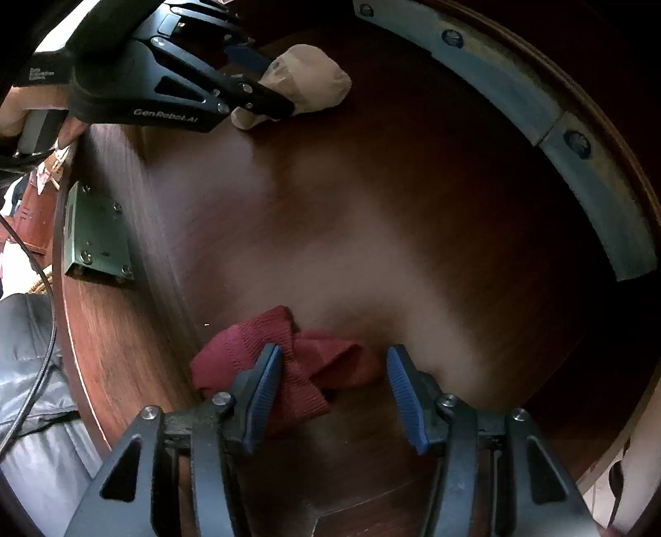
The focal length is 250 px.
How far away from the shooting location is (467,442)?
0.056 m

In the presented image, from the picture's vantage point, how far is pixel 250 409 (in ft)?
0.244

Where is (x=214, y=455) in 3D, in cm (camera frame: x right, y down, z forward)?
(-3.2, 4.6, 5.2)

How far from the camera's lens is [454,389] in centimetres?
13.1

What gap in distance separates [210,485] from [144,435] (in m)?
0.032

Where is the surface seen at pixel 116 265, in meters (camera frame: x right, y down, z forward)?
(-0.170, -0.015, 0.143)

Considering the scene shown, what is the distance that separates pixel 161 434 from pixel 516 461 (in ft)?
0.360

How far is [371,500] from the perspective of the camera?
0.420ft

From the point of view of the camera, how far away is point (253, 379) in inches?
3.58

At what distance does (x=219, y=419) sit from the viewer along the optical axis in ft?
0.219

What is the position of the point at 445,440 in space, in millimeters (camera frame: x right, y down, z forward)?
(34, 48, 61)

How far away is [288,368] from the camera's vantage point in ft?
0.405

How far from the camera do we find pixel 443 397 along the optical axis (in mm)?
76

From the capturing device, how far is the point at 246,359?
0.122 m
